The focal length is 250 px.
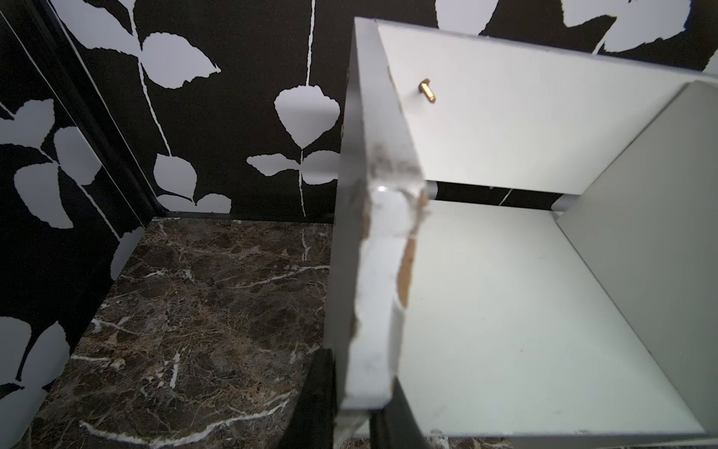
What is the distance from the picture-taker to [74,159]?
1.169ft

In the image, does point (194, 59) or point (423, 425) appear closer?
point (423, 425)

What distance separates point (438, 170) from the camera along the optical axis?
176 millimetres

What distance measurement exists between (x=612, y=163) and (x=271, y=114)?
0.389 m

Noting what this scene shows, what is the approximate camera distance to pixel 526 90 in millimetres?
140

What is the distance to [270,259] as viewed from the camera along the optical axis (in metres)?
0.449

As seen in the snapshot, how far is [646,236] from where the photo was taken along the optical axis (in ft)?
0.502

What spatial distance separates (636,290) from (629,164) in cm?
7.4

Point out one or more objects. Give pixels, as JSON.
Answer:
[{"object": "chipped side panel", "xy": [382, 272]}]

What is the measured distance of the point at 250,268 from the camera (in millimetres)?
432

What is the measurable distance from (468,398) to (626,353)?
102 millimetres

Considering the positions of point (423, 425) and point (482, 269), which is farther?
point (482, 269)

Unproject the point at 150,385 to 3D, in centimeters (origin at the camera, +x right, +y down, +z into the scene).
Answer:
(-25.1, 19.5, 31.2)

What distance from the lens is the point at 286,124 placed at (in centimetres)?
40.1

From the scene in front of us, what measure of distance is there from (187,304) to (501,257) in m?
0.421

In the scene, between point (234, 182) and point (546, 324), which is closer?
point (546, 324)

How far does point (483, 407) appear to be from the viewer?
121 millimetres

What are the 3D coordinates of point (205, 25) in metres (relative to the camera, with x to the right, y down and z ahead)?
(-0.180, -0.220, 0.307)
